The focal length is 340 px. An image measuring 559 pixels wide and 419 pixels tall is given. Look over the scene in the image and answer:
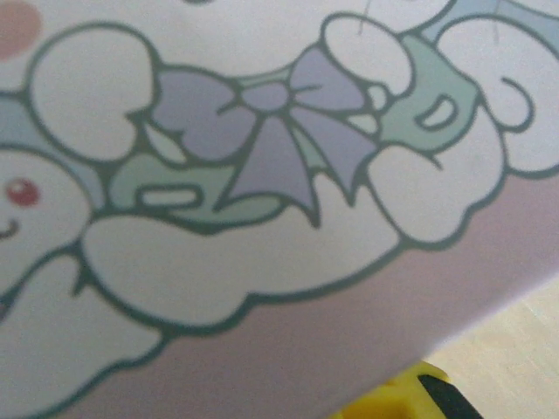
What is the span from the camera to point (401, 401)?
56 millimetres

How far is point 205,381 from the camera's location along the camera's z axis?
0.035 metres

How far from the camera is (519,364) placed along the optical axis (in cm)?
12.0

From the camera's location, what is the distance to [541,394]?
11.9cm

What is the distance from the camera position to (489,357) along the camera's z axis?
117mm

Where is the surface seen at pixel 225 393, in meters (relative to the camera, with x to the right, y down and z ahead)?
(-0.005, 0.019, 0.035)

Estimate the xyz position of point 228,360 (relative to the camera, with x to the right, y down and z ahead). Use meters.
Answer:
(-0.005, 0.016, 0.036)

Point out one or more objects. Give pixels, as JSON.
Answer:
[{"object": "pouch", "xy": [262, 175]}]

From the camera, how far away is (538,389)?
0.392 feet

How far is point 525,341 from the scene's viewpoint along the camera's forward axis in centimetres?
12.2

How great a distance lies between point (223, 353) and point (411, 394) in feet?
0.130

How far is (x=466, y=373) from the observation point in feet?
0.372
